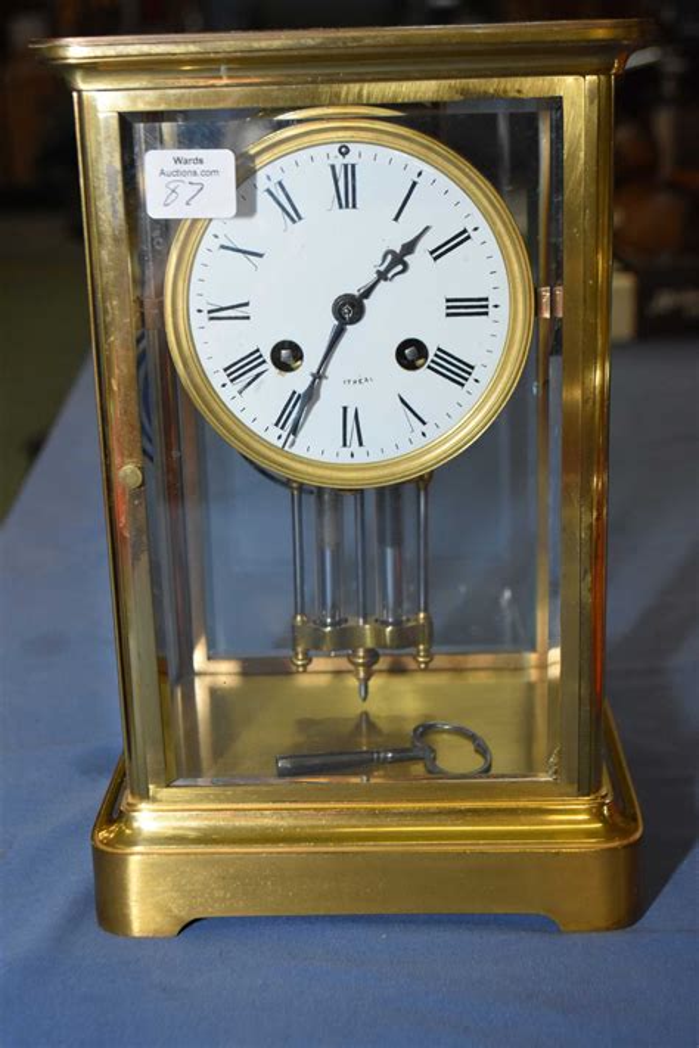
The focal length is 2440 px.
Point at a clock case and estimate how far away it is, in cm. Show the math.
Position in the image: (202, 493)
Edge pixels: (357, 36), (364, 905)
Apparent span = √((364 − 357)² + (905 − 36)²) = 869 px
Actual span ≈ 25.9 cm
Depth = focal length × actual span ÷ apparent span = 2440 × 25.9 ÷ 869 = 72.7 cm
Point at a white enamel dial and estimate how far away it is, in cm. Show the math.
Position in the image: (351, 304)
Edge pixels: (254, 454), (440, 165)
Apparent span = √((440 − 254)² + (454 − 165)²) = 344 px
Actual span ≈ 9.9 cm
Depth = focal length × actual span ÷ apparent span = 2440 × 9.9 ÷ 344 = 70.2 cm
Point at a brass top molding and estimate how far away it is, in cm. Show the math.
Position in the image: (348, 55)
Edge pixels: (47, 59), (654, 37)
Apparent span = √((654 − 47)² + (59 − 37)²) = 607 px
Actual span ≈ 16.6 cm
Depth = focal length × actual span ÷ apparent span = 2440 × 16.6 ÷ 607 = 66.7 cm
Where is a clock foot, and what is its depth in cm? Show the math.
Position in the image: (372, 852)
Edge pixels: (98, 861), (637, 848)
Apparent span = √((637 − 98)² + (861 − 848)²) = 539 px
Actual span ≈ 16.1 cm
Depth = focal length × actual span ÷ apparent span = 2440 × 16.1 ÷ 539 = 72.9 cm
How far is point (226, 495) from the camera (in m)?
0.80
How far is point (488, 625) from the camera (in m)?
0.85
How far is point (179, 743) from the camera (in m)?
0.75
